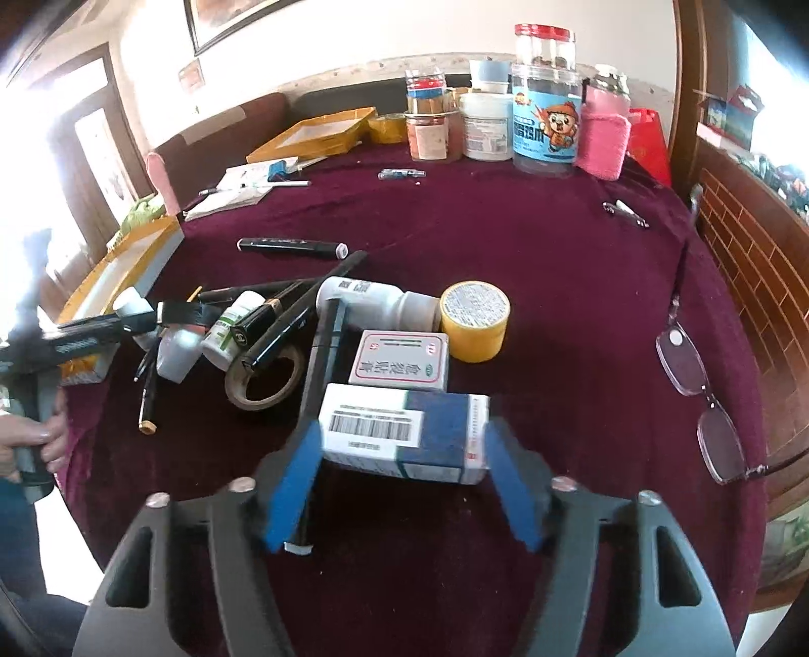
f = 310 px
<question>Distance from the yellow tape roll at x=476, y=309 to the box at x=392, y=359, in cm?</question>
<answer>The distance is about 5.7 cm.</answer>
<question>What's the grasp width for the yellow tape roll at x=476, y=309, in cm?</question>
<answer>Around 3.6 cm across.</answer>
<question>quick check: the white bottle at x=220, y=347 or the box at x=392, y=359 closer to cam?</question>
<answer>The box is closest.</answer>
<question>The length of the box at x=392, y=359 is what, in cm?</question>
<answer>I'd guess 4.7 cm.</answer>
